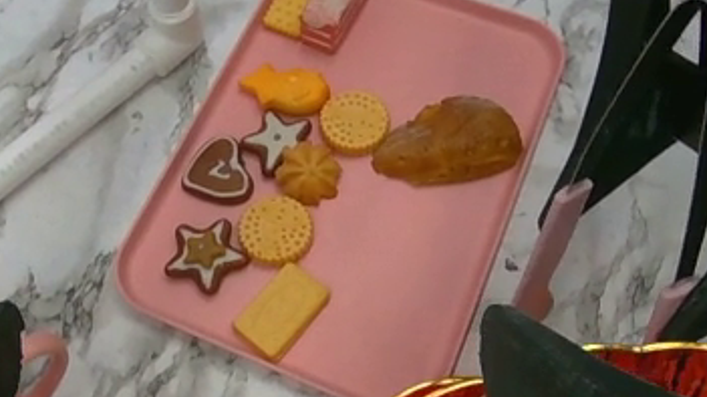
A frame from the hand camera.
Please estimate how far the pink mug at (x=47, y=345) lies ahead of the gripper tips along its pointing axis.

Approx. 13.5 cm.

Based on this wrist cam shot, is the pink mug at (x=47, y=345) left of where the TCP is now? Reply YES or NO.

YES.

